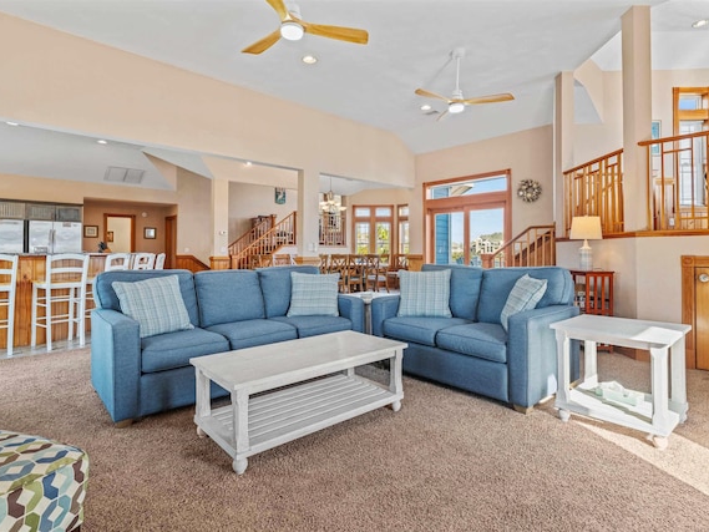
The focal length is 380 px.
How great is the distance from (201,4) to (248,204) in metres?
8.22

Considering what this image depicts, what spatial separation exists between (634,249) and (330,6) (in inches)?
152

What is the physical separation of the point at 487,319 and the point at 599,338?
1027 millimetres

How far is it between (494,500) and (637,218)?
11.9ft

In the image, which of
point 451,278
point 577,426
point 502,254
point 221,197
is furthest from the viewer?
point 221,197

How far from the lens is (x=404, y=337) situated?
330 centimetres

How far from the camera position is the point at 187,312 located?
3.09 m

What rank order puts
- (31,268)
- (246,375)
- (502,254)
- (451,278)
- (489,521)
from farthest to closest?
(502,254) → (31,268) → (451,278) → (246,375) → (489,521)

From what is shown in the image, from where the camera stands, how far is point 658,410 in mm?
2165

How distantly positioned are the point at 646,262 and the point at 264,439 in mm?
3942

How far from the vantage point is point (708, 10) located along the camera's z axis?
474 centimetres

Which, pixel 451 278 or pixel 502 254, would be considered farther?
pixel 502 254

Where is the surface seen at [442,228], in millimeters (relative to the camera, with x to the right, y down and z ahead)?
(1983, -837, 8432)

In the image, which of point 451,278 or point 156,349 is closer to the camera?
point 156,349

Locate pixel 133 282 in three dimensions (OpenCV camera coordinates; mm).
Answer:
(-1722, 127, 2927)

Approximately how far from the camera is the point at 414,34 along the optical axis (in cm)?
411

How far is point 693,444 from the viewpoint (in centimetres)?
214

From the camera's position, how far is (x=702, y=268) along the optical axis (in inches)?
136

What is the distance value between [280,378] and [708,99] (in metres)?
8.66

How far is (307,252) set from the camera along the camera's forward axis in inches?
246

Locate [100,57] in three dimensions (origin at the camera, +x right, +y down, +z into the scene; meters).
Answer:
(-2.83, -2.32, 4.18)

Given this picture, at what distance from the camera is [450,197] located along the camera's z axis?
8010 mm

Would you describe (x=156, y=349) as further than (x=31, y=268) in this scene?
No
